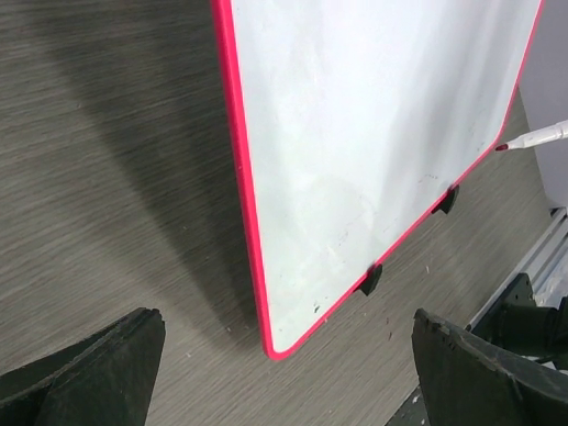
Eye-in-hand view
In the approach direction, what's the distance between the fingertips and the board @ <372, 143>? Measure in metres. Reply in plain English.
The axial distance from the jaws to the board @ <372, 143> is 0.156 metres.
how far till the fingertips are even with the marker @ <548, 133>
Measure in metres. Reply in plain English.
The along-axis distance from the fingertips to the marker @ <548, 133> works out to 0.138 metres.
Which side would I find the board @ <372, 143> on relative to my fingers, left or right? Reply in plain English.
Measured against the claw, the board @ <372, 143> lies right.
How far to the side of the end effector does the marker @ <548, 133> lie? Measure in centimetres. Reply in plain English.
The sideways correction needed to align the end effector with the marker @ <548, 133> is 15.3 centimetres right.
